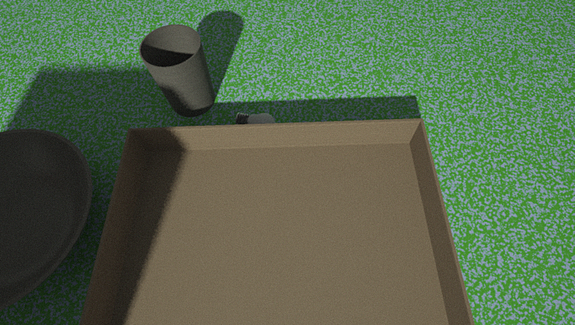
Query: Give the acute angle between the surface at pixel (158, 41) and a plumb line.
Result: ~2°
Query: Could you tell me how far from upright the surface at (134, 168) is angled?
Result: ~0°
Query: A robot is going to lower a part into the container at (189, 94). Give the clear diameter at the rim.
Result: ~4.6 cm
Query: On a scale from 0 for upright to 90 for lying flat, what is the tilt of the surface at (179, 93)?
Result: ~3°
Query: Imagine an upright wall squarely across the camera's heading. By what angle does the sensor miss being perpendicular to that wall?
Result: ~29°
